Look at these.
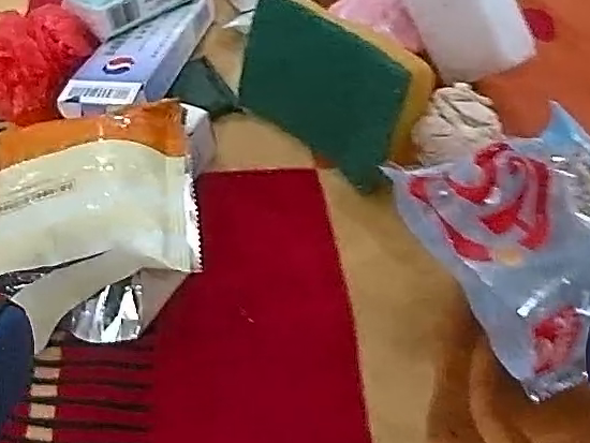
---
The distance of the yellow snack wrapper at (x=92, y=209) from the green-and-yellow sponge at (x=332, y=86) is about 129 millimeters.
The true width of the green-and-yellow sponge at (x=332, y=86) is 70 millimeters.
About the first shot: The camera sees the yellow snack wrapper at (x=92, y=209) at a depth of 248 millimeters.
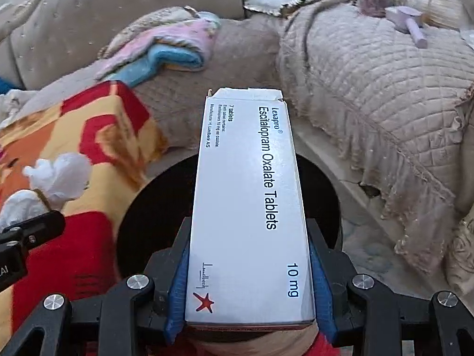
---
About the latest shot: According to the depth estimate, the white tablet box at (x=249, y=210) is 108 millimeters from the camera.
